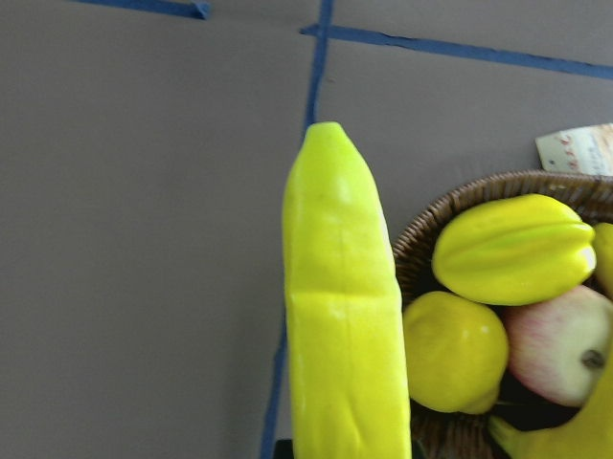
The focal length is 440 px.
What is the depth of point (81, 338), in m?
0.348
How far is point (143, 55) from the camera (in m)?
0.343
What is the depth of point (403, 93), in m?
0.344
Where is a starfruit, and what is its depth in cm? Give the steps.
Pixel: (518, 251)
Edges: (432, 267), (593, 236)
Span in pixels = sqrt((593 - 432)^2 + (267 - 236)^2) = 164 px
Physical span ≈ 10.2 cm
Depth = focal length * physical span / span in pixels = 440 * 10.2 / 164 = 27.4 cm
